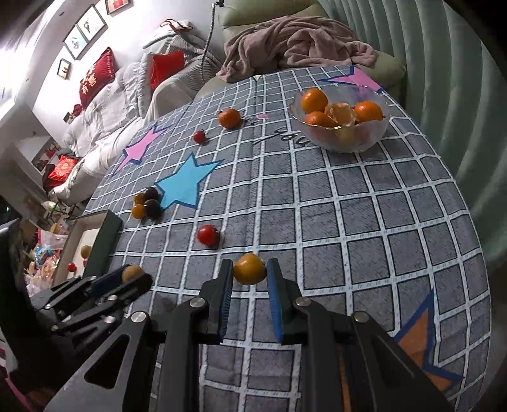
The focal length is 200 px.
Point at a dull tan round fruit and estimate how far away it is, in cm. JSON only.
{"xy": [249, 269], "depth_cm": 11.9}
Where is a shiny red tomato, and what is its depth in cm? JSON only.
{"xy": [206, 235], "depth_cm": 19.0}
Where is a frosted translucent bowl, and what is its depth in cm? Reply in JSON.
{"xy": [347, 139], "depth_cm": 17.0}
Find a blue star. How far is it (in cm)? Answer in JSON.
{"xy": [180, 188], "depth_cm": 27.5}
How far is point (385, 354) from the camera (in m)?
0.044
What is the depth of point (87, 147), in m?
1.677
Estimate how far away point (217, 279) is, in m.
0.099
